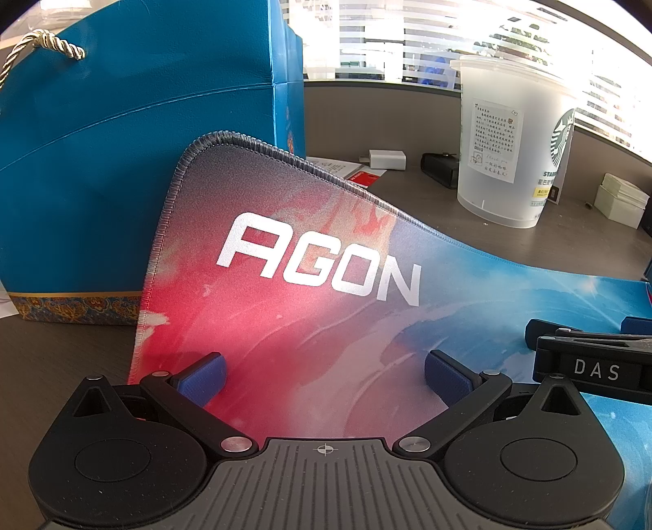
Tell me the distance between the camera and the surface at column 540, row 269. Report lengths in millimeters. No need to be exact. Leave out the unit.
222

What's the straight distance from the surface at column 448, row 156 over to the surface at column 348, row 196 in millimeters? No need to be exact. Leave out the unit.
345

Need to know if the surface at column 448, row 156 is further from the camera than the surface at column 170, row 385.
yes

